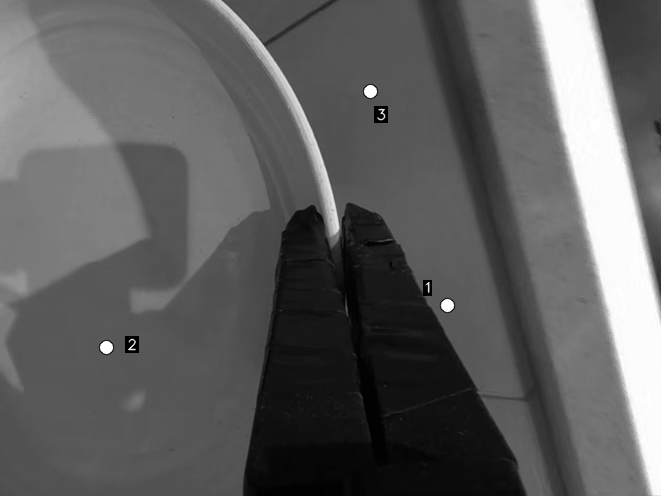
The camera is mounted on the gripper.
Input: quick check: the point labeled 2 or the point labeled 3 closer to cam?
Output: point labeled 2
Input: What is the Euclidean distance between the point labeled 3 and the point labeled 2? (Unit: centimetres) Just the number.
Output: 25.2
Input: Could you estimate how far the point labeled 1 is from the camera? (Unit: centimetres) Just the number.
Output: 37.0
